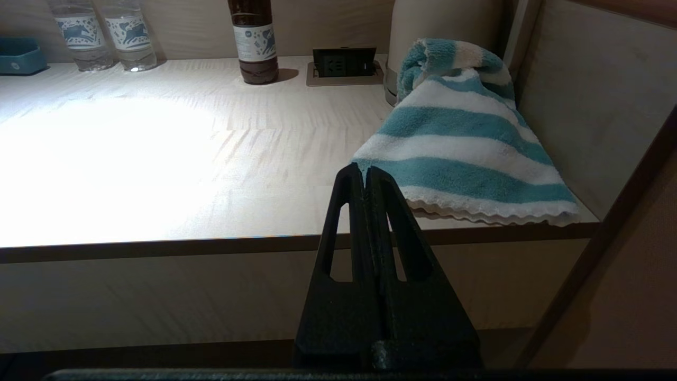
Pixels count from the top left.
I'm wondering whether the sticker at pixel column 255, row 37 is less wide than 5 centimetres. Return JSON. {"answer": false}
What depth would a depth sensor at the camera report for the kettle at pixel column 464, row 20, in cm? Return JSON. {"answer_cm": 38.8}
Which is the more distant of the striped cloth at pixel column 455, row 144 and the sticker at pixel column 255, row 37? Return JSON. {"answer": "sticker"}
